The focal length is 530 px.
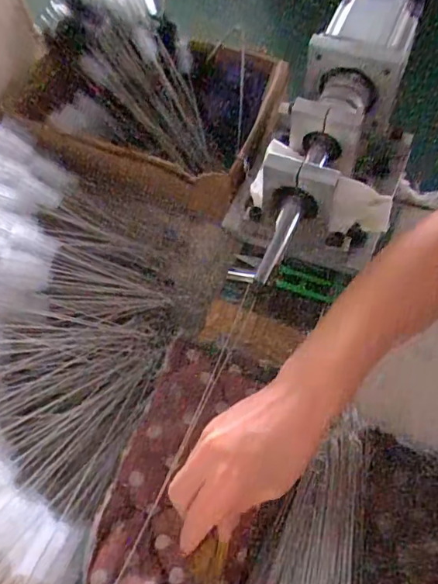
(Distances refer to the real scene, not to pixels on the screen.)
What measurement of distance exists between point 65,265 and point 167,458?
20.2 centimetres

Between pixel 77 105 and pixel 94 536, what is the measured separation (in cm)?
49.1

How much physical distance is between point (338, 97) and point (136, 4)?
0.293 meters

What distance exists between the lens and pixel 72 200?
55.3cm

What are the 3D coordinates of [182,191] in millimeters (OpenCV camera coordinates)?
(-39, -108, 582)

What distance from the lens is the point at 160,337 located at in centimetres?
53.1

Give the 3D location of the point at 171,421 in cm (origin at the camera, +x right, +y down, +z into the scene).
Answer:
(-3.9, 10.8, 44.1)

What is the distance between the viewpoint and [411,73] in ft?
1.587

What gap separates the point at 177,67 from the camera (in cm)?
65.0

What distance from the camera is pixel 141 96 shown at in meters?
0.640

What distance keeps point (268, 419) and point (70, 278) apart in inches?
9.81

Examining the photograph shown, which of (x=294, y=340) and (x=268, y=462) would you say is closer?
(x=268, y=462)

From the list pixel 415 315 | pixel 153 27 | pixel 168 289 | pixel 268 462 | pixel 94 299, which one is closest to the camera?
pixel 268 462

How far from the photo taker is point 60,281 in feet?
1.607

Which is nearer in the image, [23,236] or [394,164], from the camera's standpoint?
[23,236]

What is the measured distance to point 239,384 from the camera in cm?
46.3

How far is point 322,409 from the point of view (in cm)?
35.5

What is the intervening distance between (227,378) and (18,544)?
202mm

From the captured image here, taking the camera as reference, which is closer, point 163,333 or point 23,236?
point 23,236

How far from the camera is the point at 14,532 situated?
37.9cm

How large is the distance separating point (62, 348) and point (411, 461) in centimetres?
32.1

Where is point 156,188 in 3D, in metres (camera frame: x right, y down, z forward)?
(-0.067, -0.113, 0.586)

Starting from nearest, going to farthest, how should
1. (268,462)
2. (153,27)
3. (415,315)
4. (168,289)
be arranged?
(268,462) < (415,315) < (168,289) < (153,27)
